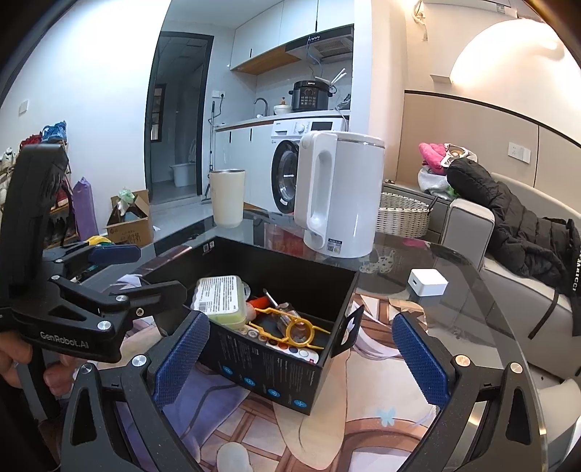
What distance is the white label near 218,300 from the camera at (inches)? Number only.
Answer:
7.8
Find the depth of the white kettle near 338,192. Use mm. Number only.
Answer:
361
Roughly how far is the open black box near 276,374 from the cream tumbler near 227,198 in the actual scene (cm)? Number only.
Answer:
40.8
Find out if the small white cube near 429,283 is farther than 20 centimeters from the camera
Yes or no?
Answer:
yes
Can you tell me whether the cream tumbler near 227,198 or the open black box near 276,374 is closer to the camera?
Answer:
open black box
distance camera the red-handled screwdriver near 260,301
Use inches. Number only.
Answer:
9.4
